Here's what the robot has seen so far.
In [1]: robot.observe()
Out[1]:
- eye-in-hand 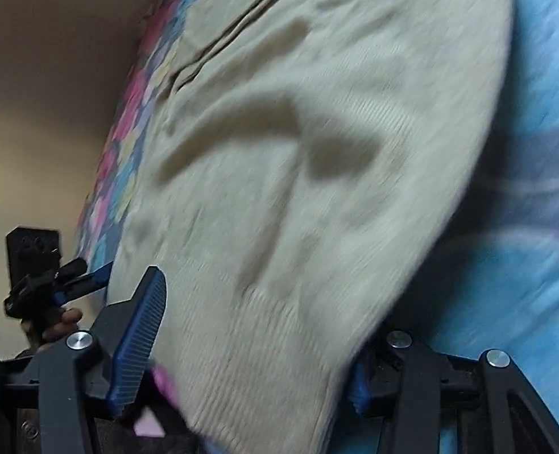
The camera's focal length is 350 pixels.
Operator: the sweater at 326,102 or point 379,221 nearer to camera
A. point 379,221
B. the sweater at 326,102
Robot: A
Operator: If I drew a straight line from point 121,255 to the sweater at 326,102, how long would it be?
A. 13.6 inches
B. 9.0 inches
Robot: A
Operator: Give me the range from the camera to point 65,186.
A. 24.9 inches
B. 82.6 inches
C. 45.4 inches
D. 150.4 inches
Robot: C
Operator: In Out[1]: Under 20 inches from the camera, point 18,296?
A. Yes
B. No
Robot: A
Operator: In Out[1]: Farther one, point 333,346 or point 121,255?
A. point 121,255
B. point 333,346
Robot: A
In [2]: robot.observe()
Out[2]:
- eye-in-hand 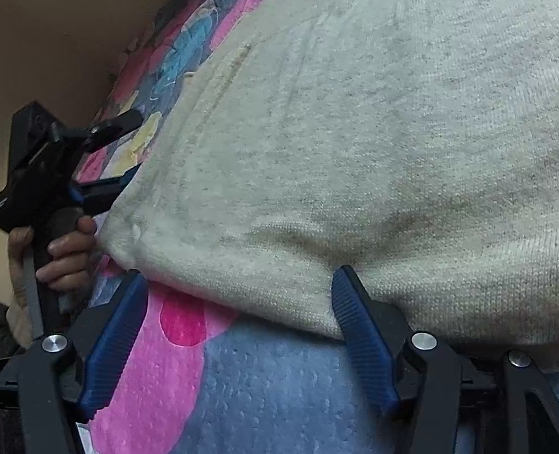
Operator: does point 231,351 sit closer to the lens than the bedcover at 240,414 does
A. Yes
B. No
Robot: B
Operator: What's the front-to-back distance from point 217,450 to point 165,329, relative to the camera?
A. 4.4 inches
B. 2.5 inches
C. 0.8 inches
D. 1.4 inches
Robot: B
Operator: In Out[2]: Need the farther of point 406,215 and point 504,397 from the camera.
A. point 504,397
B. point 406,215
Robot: B
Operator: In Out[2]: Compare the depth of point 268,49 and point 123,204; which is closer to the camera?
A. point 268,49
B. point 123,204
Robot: A
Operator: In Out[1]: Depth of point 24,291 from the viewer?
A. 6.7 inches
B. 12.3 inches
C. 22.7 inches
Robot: B
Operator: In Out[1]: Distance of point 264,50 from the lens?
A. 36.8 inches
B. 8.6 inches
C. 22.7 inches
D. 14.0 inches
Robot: B
